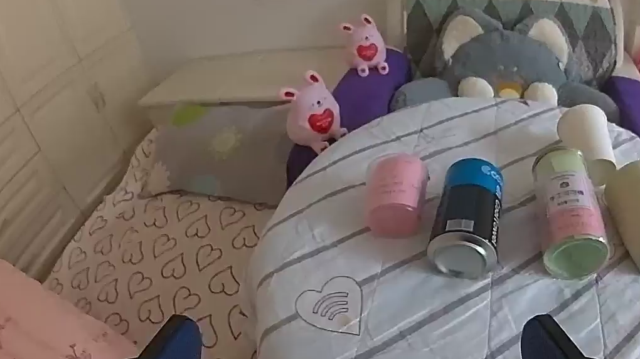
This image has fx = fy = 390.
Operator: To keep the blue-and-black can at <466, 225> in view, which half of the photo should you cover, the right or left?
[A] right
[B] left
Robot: [B] left
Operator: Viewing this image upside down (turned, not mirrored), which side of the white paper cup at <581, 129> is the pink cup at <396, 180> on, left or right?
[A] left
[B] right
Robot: [B] right
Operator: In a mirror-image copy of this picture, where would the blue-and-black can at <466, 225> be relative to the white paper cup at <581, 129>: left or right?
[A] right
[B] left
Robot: [A] right
